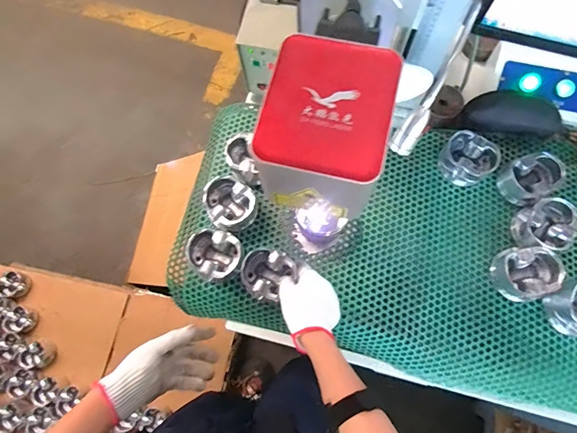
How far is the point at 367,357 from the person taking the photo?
63.8 cm

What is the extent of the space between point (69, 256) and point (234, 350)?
0.75 metres

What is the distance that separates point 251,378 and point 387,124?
1.12 m

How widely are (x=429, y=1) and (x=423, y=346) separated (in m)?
0.50

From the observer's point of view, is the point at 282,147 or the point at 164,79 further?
the point at 164,79

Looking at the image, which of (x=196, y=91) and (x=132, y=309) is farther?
(x=196, y=91)

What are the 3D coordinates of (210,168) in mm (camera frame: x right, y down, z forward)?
(-143, -89, 691)

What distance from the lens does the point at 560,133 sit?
0.68 m

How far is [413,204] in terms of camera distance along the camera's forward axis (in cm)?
65.5

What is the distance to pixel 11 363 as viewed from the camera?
1.18 m

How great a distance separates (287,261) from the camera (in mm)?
584

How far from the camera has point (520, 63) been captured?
2.229 feet

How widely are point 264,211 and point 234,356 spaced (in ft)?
2.54

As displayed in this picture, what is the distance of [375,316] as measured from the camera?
0.60 m

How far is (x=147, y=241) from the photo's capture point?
1454 mm

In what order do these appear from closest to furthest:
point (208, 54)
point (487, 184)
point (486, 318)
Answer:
point (486, 318)
point (487, 184)
point (208, 54)

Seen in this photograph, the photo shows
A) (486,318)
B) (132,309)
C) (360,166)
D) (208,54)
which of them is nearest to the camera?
(360,166)

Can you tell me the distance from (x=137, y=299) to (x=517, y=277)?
1106mm

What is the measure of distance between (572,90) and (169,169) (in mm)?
1244

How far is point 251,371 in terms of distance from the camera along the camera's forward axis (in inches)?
48.17

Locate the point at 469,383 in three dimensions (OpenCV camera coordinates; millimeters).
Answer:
(288, 266, 600)

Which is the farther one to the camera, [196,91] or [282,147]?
[196,91]

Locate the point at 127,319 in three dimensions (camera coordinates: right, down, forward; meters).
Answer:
(-0.529, 0.338, 1.239)
